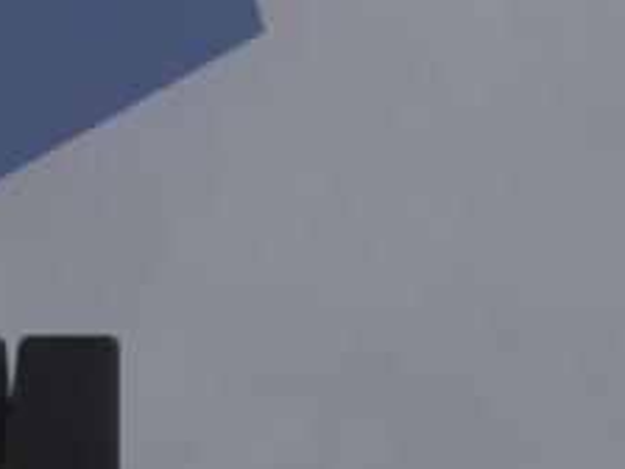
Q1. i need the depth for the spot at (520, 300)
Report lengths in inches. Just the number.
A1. 10.9

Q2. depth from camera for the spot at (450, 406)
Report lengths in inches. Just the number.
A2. 11.7

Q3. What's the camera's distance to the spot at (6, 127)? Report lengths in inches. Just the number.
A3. 7.2

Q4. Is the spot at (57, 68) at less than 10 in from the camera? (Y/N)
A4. Y

